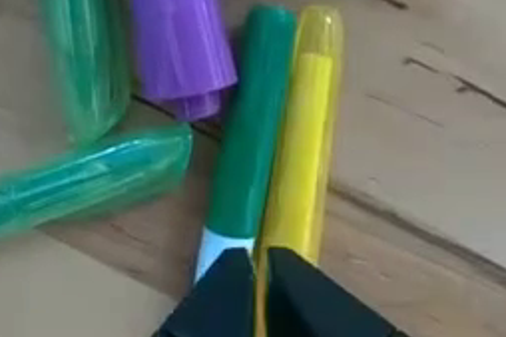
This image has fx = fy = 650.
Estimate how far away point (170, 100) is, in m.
0.126
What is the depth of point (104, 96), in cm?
13.0
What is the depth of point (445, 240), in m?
0.150
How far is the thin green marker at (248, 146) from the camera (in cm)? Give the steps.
True size ≈ 1.1 cm
Edges: (222, 142), (275, 152)
Size in pixels = √((275 − 222)² + (152 − 142)²) = 54 px
Distance from the camera = focal length × true size ÷ size in pixels = 650 × 1.1 ÷ 54 = 13.2 cm
